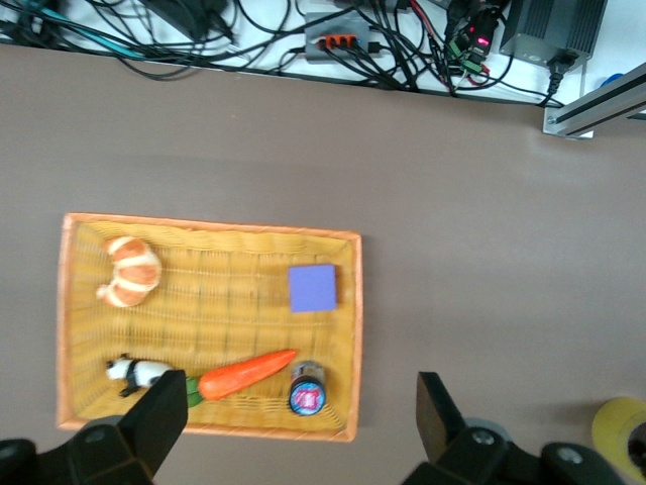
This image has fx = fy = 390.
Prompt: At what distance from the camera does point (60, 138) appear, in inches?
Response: 22.6 inches

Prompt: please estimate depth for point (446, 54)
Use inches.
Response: 23.2 inches

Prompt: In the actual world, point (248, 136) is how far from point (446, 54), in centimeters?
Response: 32.5 centimeters

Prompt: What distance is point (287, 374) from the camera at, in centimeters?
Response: 57.8 centimeters

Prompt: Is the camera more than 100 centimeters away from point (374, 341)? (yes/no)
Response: No

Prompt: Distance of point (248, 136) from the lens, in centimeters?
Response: 58.9 centimeters

